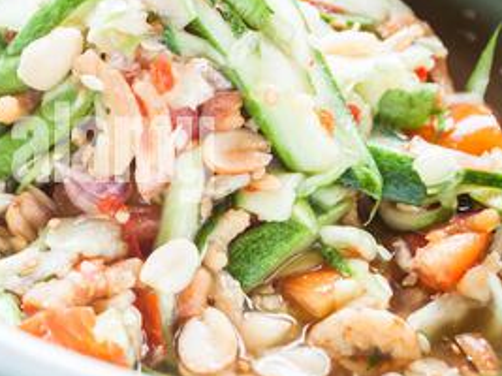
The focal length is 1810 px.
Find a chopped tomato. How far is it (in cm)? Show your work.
Position in the image: (74, 333)
Edges: (32, 316), (126, 360)
Span in pixels = √((126 − 32)² + (360 − 316)²) = 104 px
Real span ≈ 2.0 cm
Distance = focal length × real span / span in pixels = 1810 × 2.0 / 104 = 34.8 cm
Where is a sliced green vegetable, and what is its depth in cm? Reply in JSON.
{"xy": [313, 62], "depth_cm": 37.1}
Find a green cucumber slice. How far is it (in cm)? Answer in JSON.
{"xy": [412, 181], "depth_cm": 37.2}
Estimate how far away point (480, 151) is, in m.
0.39
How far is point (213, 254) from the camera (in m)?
0.36
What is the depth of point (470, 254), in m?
0.37
